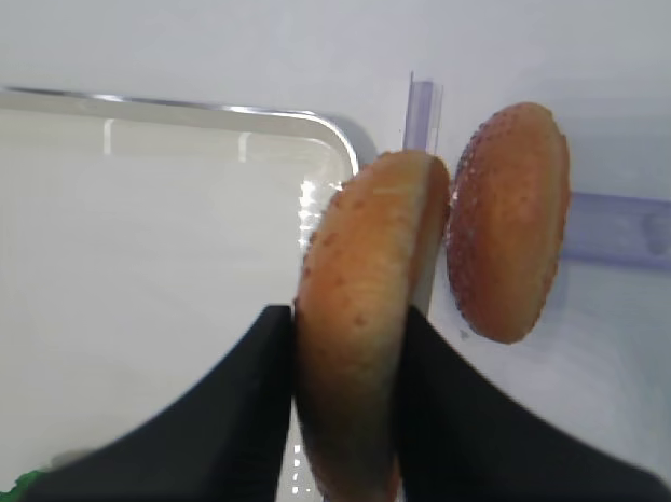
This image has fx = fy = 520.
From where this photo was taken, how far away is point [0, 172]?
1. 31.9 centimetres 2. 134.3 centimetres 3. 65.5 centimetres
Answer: 1
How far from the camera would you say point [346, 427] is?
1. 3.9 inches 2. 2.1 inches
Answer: 1
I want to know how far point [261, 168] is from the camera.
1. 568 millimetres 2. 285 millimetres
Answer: 2
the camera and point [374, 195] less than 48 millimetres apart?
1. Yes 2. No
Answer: 2
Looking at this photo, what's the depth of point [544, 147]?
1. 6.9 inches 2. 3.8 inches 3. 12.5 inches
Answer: 1
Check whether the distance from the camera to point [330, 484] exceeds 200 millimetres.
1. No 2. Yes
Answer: 1
